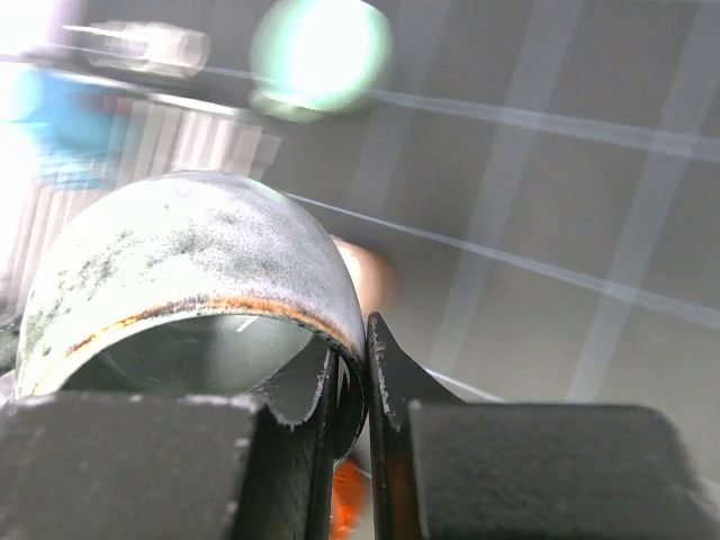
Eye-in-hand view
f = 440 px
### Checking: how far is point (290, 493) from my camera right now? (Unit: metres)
Around 0.057 metres.

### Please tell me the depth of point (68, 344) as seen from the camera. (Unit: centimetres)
Around 8.4 centimetres.

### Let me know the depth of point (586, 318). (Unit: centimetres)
Around 31.8 centimetres.

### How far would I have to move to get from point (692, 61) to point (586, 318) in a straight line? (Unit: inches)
Around 7.4 inches.

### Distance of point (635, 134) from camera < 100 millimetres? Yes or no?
No.

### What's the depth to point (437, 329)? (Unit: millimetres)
Around 362 millimetres.

